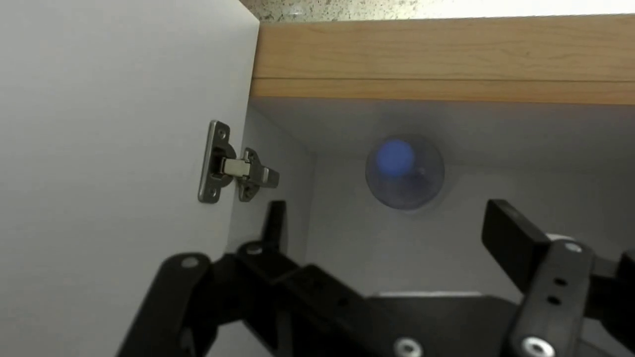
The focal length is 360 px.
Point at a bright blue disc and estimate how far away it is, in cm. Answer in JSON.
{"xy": [395, 157], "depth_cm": 29.7}
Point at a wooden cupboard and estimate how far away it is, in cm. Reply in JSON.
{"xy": [441, 57], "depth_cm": 28.2}
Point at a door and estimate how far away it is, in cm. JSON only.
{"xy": [109, 124], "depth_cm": 19.0}
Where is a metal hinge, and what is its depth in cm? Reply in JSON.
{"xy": [235, 168], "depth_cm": 29.1}
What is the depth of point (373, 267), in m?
0.55
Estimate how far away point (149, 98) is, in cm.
21.4
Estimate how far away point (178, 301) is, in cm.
9.1
